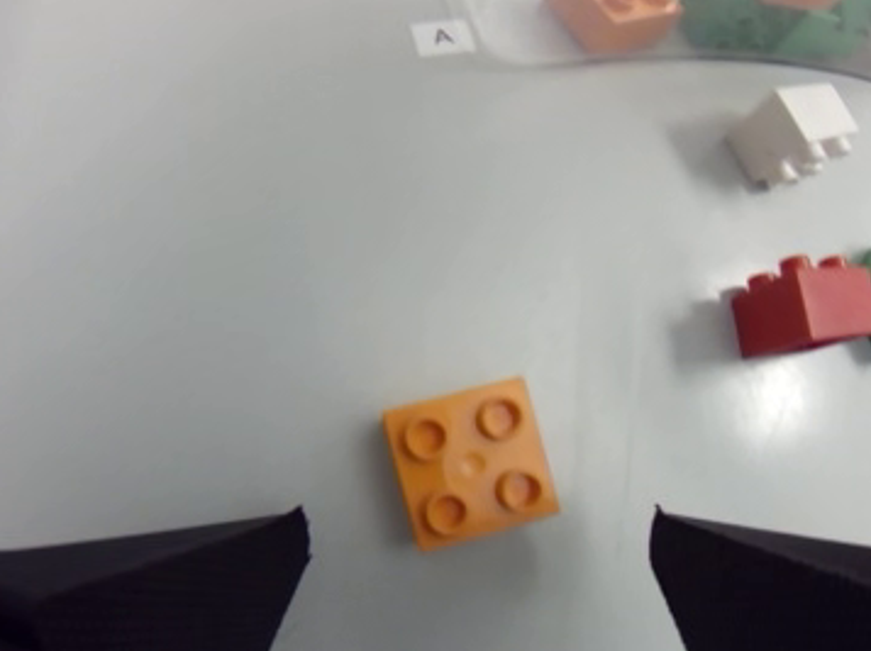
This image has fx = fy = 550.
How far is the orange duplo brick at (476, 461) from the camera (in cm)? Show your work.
Real span ≈ 3.0 cm
Edges: (401, 482), (540, 444)
Span in the image = √((540 - 401)² + (482 - 444)²) = 144 px
Distance = focal length · real span / span in the image = 550 · 3.0 / 144 = 11.5 cm
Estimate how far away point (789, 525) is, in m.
0.145
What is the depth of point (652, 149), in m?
0.154
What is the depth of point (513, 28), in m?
0.151
